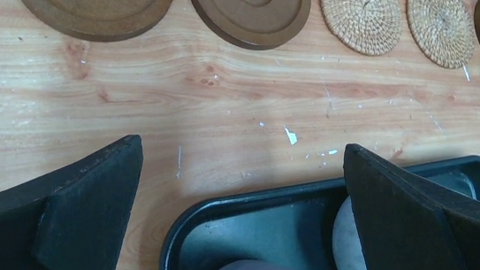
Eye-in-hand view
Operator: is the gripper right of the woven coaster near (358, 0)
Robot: No
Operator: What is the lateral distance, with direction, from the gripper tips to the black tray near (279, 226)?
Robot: 2.8 centimeters right
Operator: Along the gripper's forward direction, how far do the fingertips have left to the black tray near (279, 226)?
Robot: Around 1.5 centimeters
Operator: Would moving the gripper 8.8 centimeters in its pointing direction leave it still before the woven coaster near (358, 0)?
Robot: Yes
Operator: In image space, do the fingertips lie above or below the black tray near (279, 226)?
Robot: Above
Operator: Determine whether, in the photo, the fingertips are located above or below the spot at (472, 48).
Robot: Below
